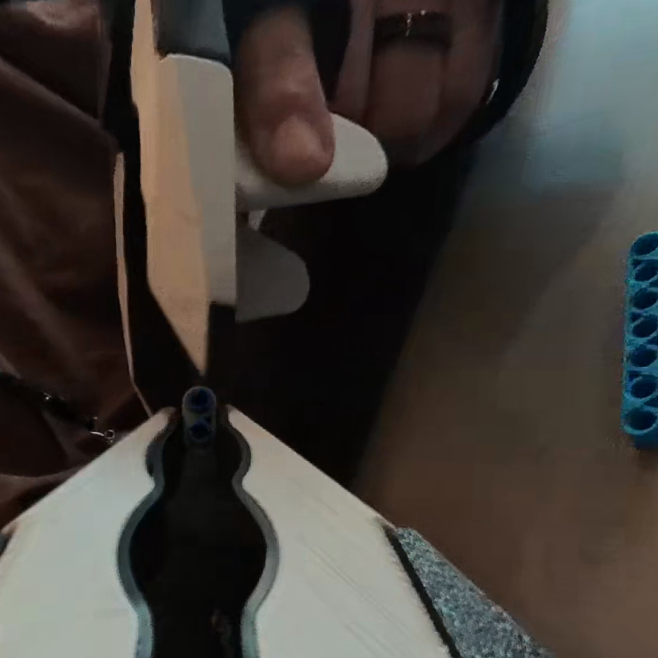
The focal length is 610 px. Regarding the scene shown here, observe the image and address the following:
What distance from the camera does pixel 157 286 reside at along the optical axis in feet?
0.43

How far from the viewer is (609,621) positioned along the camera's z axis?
12.9cm

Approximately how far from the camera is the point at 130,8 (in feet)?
0.57

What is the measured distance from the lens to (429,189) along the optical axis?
9.55 inches

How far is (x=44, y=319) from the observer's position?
338 millimetres

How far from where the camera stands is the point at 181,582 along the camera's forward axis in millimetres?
188

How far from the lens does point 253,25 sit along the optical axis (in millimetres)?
158

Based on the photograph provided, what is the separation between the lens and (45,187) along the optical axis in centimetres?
35.6
